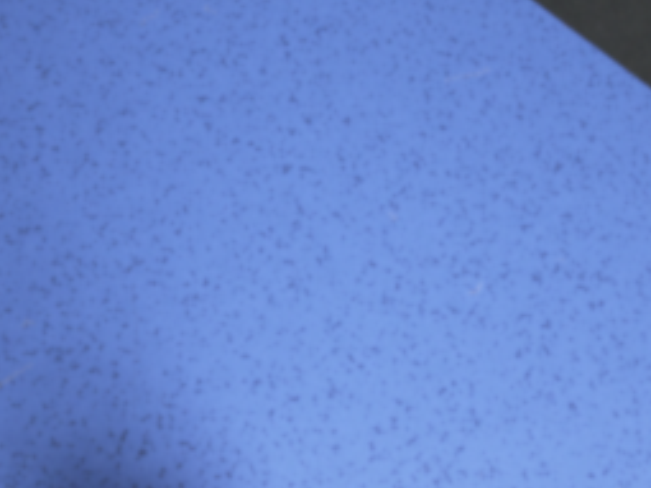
In terms of distance to the camera, between the spot at pixel (44, 292) and the spot at pixel (251, 54) the larger belongs to the spot at pixel (251, 54).
Measured point to point, the spot at pixel (44, 292) and the spot at pixel (578, 180) are 12.5 cm apart.
For the spot at pixel (108, 39) versus the spot at pixel (328, 461), closer to the camera is the spot at pixel (328, 461).
The range from the camera to the spot at pixel (578, 180) is 19.4 cm.
Relative to the camera, the spot at pixel (348, 361) sits at a depth of 16.6 cm.
Taking depth into account, the spot at pixel (328, 461) and the spot at pixel (251, 54) are 9.5 cm apart.
The estimated depth of the spot at pixel (274, 67) from the camera is 18.9 cm.
